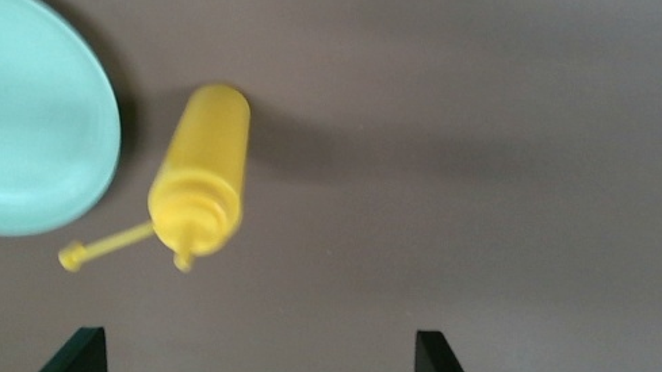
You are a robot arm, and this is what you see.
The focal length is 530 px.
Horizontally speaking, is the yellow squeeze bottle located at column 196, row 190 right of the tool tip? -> nope
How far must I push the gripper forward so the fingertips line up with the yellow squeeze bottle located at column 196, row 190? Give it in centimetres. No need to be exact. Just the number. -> 10
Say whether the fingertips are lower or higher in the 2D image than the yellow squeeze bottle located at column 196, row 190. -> lower
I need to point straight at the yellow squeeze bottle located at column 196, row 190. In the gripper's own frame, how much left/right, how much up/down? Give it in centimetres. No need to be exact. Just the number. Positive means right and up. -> -4, 3
